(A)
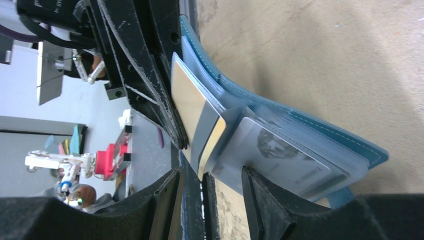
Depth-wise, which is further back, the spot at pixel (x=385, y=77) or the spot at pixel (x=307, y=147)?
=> The spot at pixel (x=385, y=77).
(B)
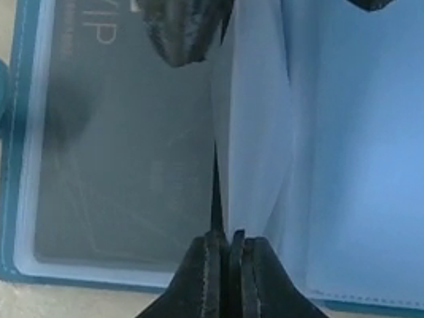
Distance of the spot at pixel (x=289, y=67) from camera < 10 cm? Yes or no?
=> No.
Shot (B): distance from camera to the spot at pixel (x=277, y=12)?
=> 18.5 cm.
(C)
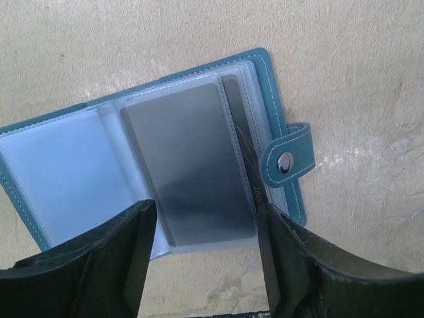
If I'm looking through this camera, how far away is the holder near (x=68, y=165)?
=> 16.7 cm.
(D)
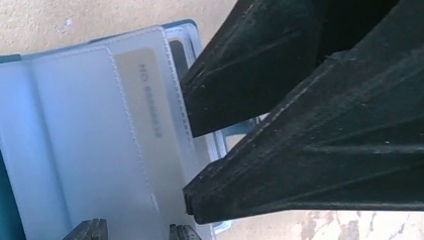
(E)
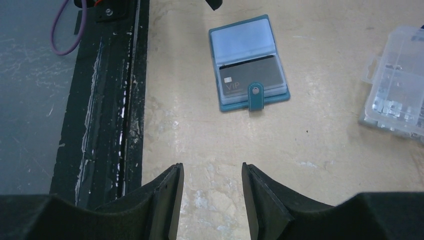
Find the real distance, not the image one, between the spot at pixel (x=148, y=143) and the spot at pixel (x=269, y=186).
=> 27.3 cm.
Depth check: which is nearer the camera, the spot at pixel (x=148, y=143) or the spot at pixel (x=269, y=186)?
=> The spot at pixel (x=269, y=186).
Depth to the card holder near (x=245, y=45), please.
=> 35.0 cm.
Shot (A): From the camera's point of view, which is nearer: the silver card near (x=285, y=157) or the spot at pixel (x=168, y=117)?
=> The silver card near (x=285, y=157).
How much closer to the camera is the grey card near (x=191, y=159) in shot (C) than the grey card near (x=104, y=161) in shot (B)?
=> 3.5 cm.
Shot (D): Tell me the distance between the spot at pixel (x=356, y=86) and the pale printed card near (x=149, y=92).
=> 6.7 cm.
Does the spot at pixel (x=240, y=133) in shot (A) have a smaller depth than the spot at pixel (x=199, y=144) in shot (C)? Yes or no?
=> Yes.
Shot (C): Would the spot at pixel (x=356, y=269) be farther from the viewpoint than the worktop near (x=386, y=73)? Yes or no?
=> No.
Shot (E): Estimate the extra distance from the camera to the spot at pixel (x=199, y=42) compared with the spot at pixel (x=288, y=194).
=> 29.8 cm.
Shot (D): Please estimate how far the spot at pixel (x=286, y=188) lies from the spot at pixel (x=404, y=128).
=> 3.3 cm.
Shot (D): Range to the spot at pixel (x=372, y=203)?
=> 12.6 cm.
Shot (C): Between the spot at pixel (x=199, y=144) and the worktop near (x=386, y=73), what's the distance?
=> 10.4 cm.
